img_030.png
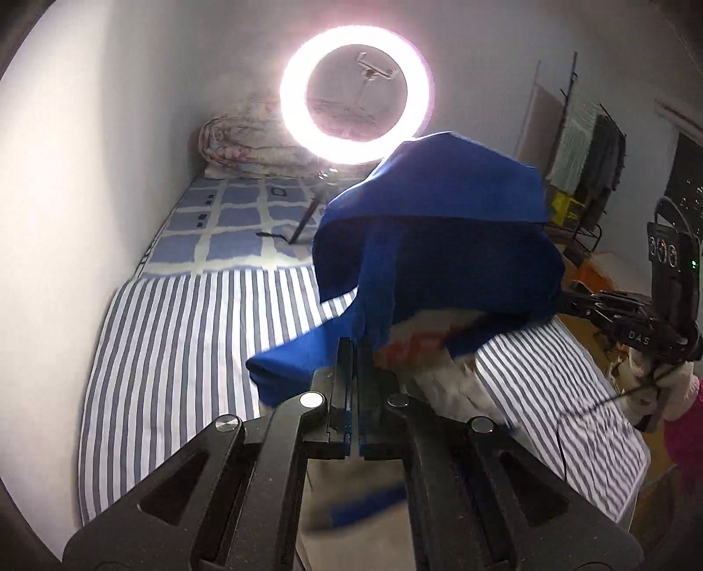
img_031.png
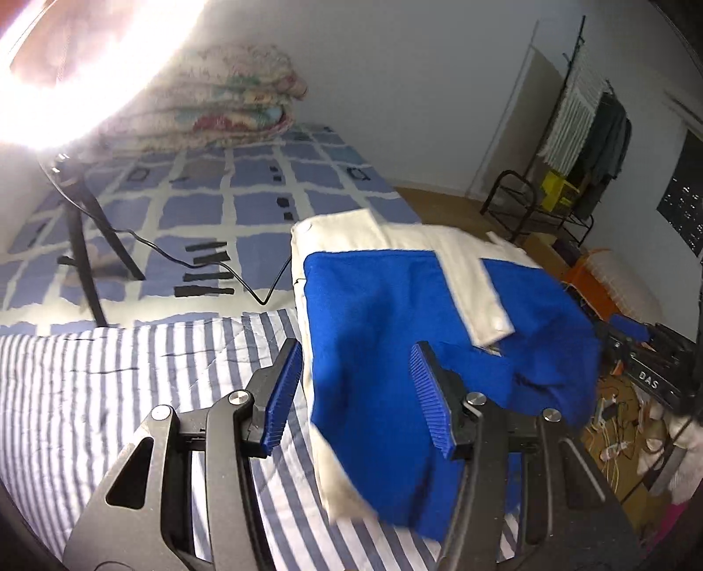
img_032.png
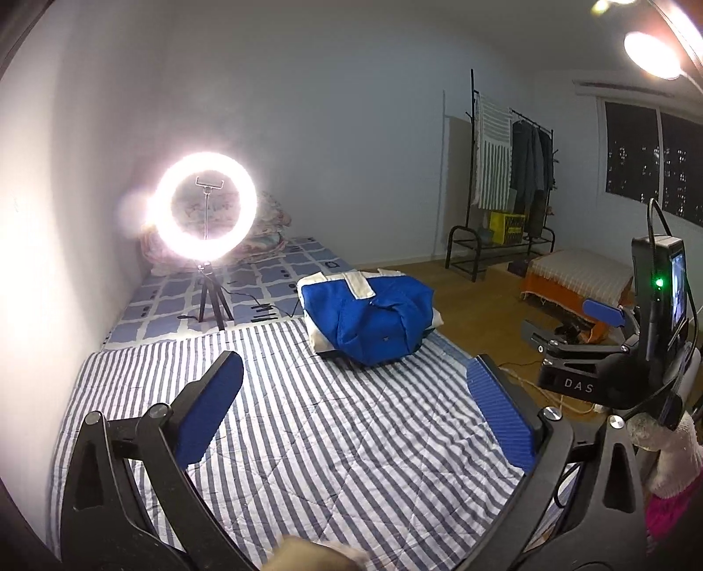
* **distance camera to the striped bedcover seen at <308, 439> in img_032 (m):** 0.413
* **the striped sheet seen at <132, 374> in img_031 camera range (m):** 0.203
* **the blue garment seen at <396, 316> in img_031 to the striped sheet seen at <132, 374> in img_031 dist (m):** 0.270
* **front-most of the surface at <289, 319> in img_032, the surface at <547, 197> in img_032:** surface at <289, 319> in img_032
